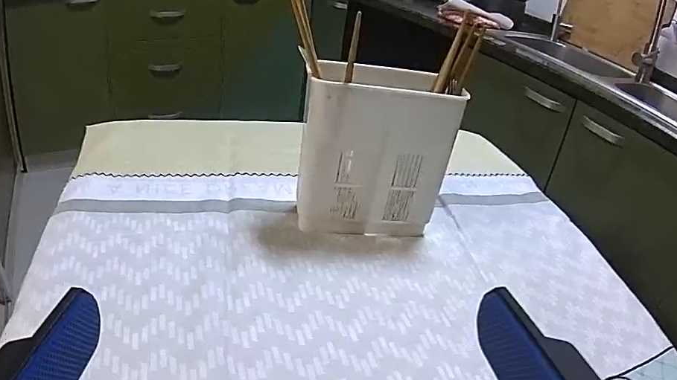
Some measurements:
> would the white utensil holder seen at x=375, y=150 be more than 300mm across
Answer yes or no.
no
